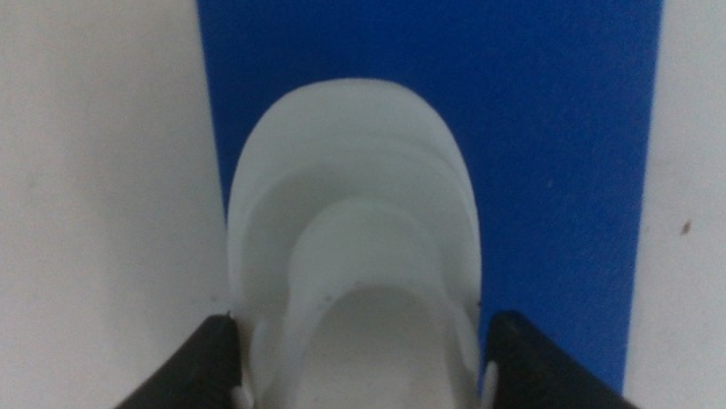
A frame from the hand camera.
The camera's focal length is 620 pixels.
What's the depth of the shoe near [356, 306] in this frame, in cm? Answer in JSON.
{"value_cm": 11.9}
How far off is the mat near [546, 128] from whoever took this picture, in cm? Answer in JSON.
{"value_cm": 13.0}
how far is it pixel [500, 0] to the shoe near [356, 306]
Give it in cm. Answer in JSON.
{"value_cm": 6.6}
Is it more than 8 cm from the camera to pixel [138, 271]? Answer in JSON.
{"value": true}
